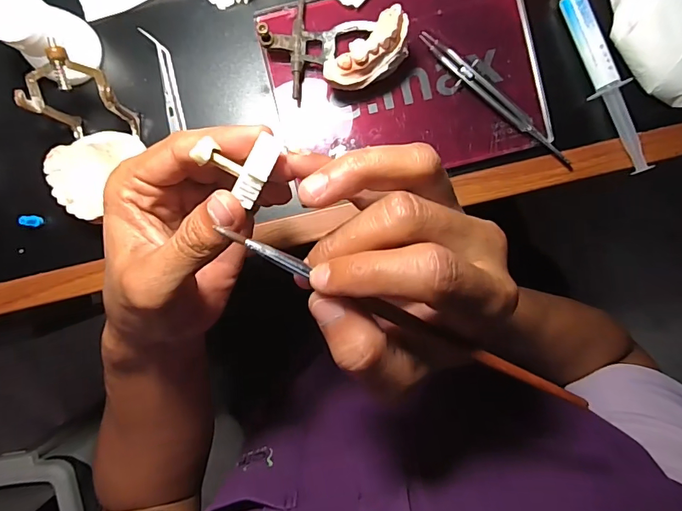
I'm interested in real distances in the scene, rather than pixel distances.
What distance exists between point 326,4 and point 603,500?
1.192 feet

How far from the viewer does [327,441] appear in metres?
0.345

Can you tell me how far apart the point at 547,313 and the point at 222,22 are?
12.94 inches

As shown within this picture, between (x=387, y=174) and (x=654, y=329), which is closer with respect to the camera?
(x=387, y=174)

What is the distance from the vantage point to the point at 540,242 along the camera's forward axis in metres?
0.738

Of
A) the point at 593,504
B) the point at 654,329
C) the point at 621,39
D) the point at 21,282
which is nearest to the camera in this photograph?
the point at 593,504

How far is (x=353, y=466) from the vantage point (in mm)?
295

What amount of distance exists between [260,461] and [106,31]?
359mm

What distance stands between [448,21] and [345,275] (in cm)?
26.0

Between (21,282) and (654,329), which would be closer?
(21,282)

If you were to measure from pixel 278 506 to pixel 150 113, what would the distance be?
0.304 m

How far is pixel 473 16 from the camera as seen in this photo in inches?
12.78

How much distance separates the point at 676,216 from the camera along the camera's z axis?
3.625 ft

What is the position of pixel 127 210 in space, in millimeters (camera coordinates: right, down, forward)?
(-103, -22, 207)

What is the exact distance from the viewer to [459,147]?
32.6cm

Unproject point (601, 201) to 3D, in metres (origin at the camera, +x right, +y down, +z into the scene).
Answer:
(0.756, -0.157, 1.244)

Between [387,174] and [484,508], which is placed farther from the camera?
[484,508]

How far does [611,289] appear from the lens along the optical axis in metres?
1.276

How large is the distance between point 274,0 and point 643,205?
1.210 meters

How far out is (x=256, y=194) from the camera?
18.1cm

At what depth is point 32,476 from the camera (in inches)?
30.65

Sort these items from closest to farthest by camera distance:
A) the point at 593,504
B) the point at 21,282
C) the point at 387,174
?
the point at 387,174 < the point at 593,504 < the point at 21,282

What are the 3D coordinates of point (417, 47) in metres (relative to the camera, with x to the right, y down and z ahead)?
(0.058, -0.158, 0.325)
